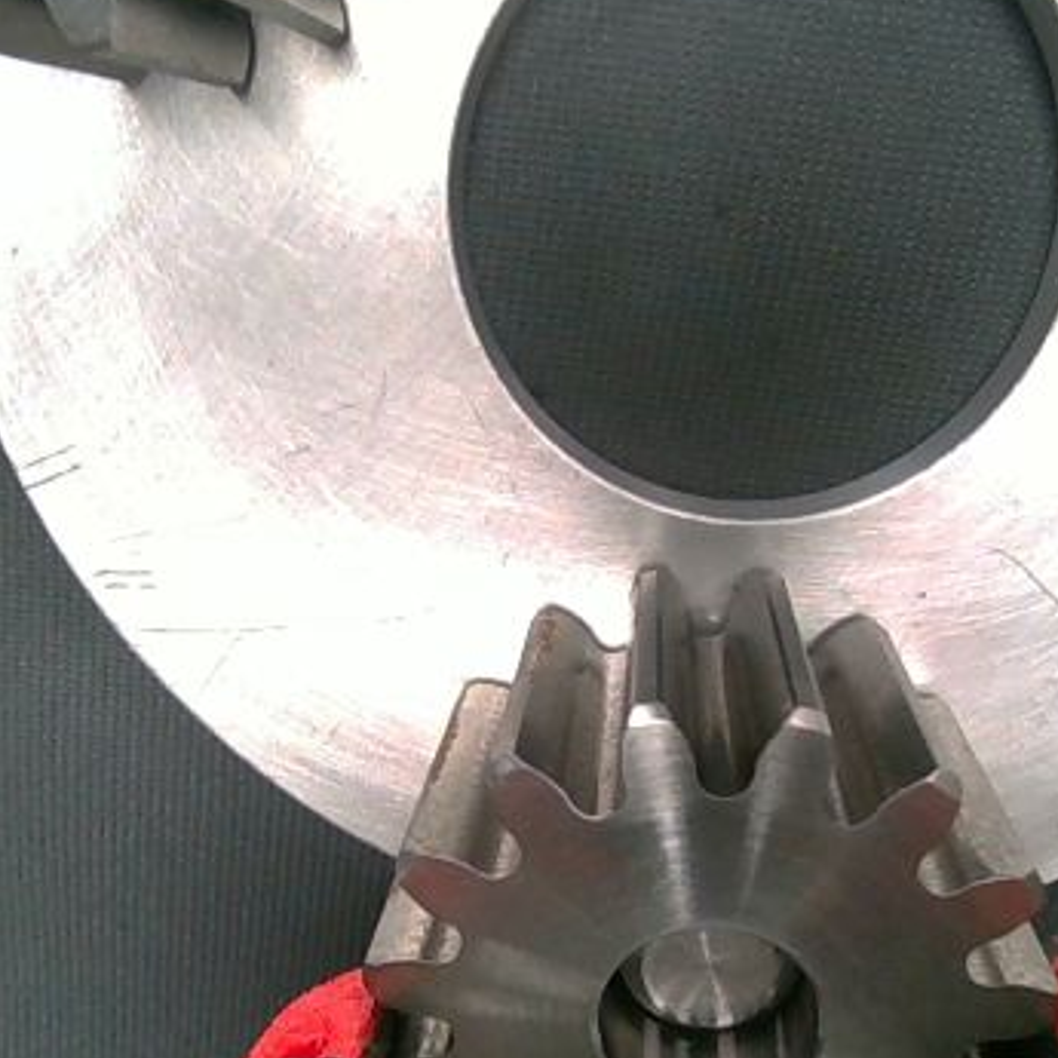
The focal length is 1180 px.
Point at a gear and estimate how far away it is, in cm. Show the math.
Location: (709, 936)
Endpoints: (414, 815), (1016, 1035)
Apparent size = √((1016 − 414)² + (1035 − 815)²) = 641 px
Actual size ≈ 4.4 cm
Depth = focal length × actual size / apparent size = 1180 × 4.4 / 641 = 8.1 cm
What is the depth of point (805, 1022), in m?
0.083
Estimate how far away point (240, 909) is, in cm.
12.8
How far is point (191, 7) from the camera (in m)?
0.078
